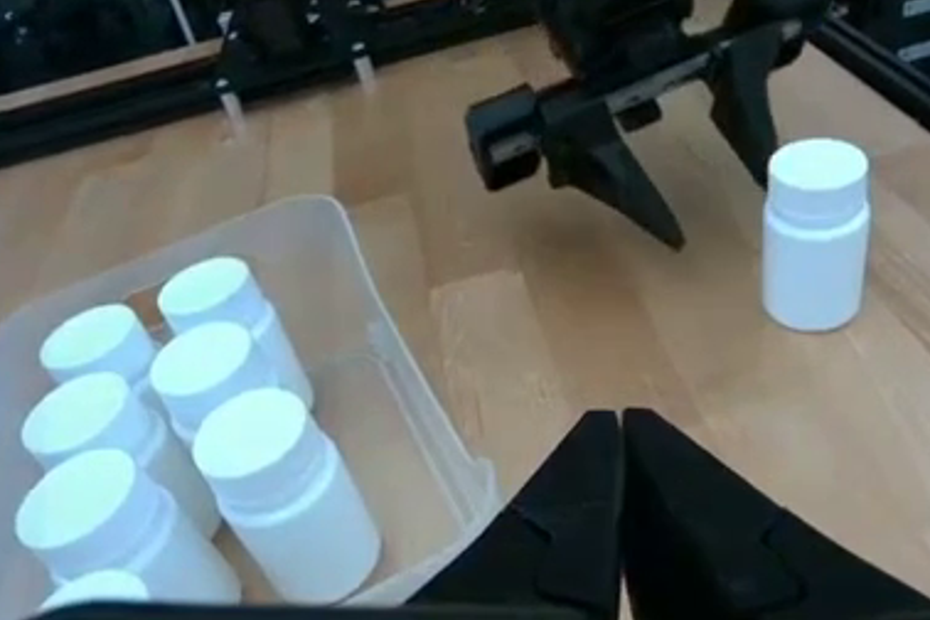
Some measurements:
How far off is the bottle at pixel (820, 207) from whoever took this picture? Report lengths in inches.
The camera sees the bottle at pixel (820, 207) at a depth of 11.6 inches.
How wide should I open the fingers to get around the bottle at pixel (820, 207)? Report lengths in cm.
Side to side, the width of the bottle at pixel (820, 207) is about 3.8 centimetres.
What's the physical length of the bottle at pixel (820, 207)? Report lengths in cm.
The estimated length of the bottle at pixel (820, 207) is 7.7 centimetres.
